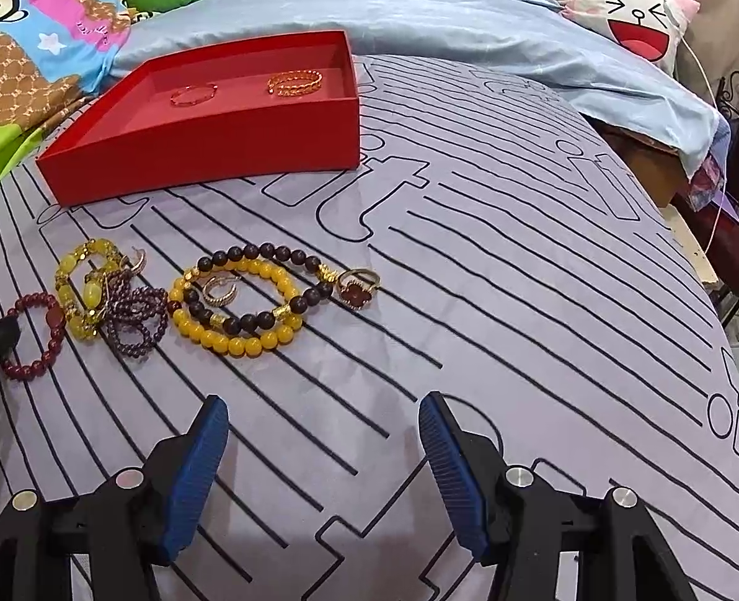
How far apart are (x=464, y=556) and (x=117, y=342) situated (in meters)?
0.173

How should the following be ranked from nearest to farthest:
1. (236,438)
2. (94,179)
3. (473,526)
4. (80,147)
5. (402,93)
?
1. (473,526)
2. (236,438)
3. (80,147)
4. (94,179)
5. (402,93)

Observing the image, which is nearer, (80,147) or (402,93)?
(80,147)

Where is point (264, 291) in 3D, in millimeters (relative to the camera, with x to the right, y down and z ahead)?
(-51, -5, 182)

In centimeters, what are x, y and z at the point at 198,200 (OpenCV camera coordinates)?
(-10.8, -6.6, 22.4)

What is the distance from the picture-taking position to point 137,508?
2.38 inches

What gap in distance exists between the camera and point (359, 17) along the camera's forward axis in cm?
47.6

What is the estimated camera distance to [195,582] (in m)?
0.097

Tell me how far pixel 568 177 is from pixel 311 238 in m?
0.196

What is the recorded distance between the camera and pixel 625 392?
14.7cm

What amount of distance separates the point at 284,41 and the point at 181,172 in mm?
244

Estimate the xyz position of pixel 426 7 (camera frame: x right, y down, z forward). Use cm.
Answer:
(12.9, -56.4, 57.9)

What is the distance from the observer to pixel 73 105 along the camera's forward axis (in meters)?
0.403

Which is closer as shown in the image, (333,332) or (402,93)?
(333,332)

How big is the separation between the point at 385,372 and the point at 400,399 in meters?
0.013

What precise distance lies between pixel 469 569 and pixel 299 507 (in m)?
0.065

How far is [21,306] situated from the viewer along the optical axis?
169 millimetres

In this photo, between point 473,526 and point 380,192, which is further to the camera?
point 380,192

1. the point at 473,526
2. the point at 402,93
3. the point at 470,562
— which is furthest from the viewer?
the point at 402,93

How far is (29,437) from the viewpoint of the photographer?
12.1 centimetres

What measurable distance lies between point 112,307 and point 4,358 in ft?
0.294

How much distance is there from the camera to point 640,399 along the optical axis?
145mm

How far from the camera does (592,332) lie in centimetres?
16.8
